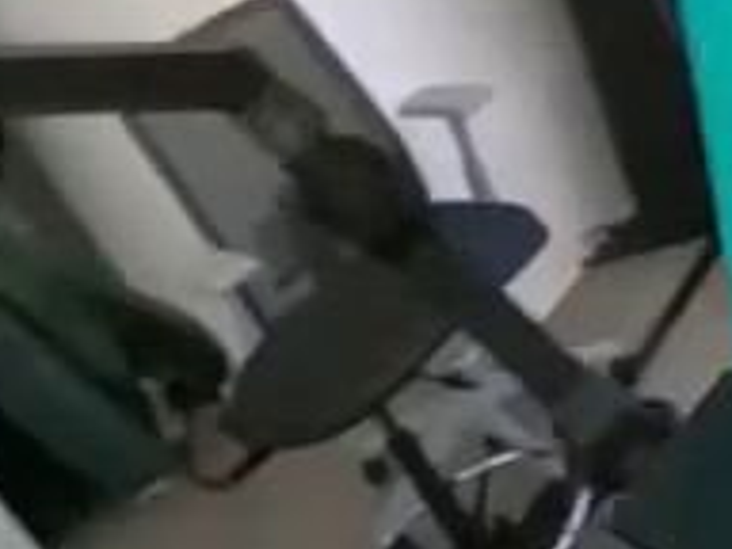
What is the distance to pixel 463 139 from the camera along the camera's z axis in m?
2.729

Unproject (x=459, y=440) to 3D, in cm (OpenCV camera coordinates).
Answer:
(20.2, 34.3, 259.9)

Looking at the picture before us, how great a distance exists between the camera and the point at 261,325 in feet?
8.069

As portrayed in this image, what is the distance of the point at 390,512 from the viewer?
8.815 ft

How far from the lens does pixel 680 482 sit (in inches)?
3.15

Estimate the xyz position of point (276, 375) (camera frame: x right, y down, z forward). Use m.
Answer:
(-0.136, 0.167, 2.167)

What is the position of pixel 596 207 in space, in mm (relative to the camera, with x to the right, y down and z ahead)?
(633, -182, 3333)

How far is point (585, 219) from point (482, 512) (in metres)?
1.206

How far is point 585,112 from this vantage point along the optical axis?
3309 millimetres

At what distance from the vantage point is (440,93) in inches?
107.91

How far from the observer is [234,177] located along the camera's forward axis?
264.8 cm

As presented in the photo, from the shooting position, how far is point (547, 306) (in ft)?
11.038

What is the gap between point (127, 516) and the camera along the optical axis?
3613 millimetres
